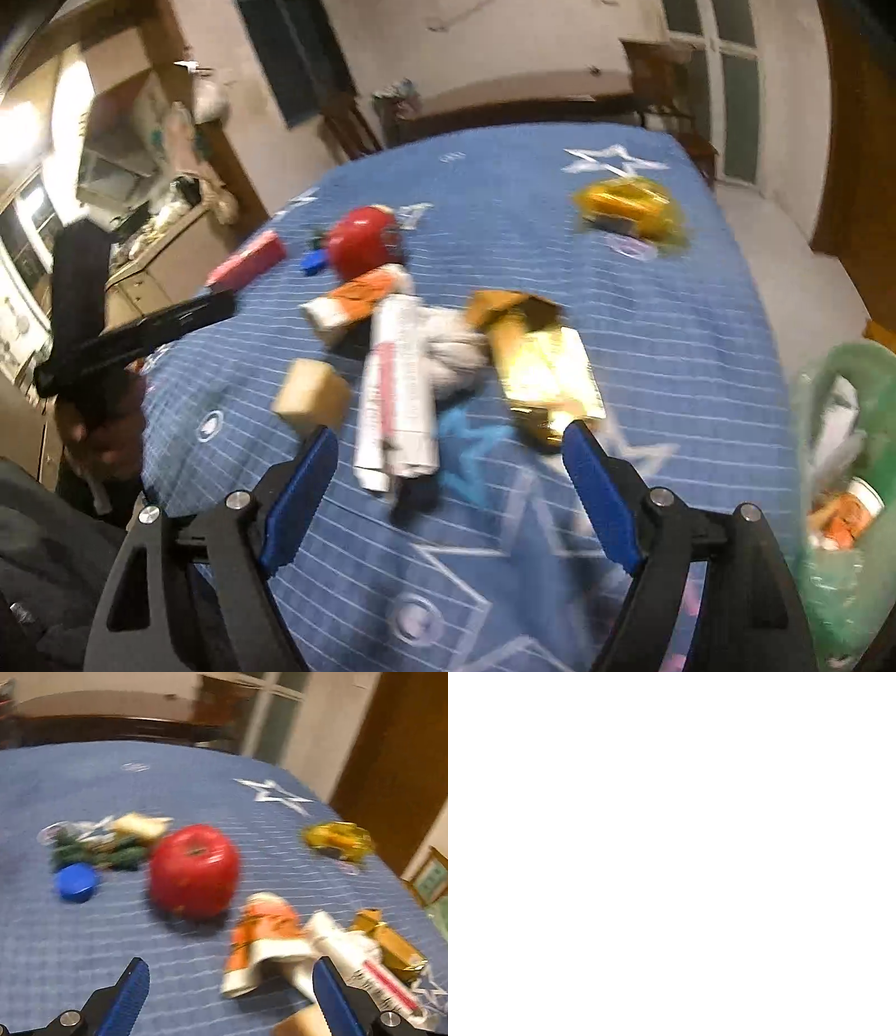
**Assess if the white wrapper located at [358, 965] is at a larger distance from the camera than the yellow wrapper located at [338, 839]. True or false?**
false

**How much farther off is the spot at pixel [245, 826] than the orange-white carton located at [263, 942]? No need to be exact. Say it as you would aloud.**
two hundred twenty-four millimetres

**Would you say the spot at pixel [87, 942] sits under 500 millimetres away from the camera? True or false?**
true

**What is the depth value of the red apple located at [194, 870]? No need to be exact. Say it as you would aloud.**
two hundred twenty-four millimetres

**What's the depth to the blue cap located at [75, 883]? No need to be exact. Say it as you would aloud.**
two hundred thirty-five millimetres

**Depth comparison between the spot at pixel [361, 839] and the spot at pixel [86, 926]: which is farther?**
the spot at pixel [361, 839]

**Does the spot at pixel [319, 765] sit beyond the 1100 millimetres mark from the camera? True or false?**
true

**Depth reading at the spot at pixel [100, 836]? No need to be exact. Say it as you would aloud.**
three hundred fourteen millimetres

